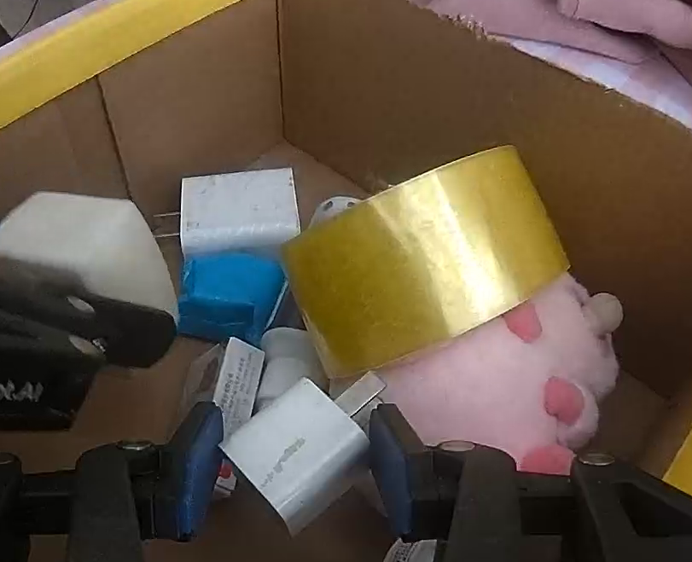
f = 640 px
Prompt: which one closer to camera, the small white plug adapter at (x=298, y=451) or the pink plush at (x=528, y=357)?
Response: The small white plug adapter

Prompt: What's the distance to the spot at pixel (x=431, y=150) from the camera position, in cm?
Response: Approx. 26.2 cm

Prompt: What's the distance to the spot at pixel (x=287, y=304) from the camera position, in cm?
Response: Approx. 24.7 cm

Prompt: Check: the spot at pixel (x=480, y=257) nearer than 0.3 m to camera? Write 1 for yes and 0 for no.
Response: 1

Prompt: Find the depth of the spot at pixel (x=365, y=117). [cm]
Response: Approx. 27.8 cm

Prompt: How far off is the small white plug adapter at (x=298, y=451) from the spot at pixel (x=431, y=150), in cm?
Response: Approx. 16.4 cm

